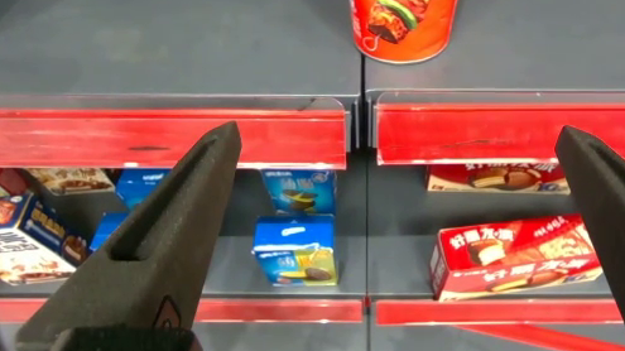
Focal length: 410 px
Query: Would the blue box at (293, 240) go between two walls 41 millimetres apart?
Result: Nope
